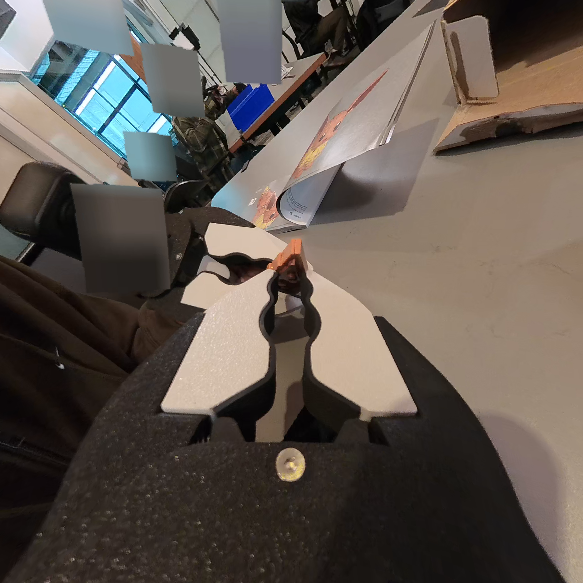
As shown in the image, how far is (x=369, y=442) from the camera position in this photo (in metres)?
0.062

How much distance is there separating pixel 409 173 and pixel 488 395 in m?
0.203

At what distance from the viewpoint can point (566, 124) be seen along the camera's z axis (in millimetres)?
167

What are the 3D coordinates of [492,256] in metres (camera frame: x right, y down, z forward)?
(0.121, -0.021, 0.151)

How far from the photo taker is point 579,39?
197 mm

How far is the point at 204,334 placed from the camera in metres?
0.085

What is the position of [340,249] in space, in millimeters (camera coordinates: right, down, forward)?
(47, -41, 243)

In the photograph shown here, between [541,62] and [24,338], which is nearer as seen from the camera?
[541,62]

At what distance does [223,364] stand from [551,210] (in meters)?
0.196

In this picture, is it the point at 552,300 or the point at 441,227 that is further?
the point at 441,227

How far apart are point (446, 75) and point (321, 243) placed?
25.1 cm

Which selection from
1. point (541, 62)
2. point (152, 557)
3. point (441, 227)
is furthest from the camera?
point (541, 62)

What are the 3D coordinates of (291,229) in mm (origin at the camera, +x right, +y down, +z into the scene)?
(0, -80, 319)

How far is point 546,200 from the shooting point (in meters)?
0.149

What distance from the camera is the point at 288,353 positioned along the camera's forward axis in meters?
0.211

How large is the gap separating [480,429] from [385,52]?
0.641 meters

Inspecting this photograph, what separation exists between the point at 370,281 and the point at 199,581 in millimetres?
186

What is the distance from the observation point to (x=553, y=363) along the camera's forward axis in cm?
11.1

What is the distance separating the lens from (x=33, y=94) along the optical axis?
2.932 m

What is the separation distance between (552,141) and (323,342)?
0.218 meters

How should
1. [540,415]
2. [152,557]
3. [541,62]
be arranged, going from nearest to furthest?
[152,557], [540,415], [541,62]

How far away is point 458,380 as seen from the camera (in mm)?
129

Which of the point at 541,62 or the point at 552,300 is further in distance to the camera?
the point at 541,62
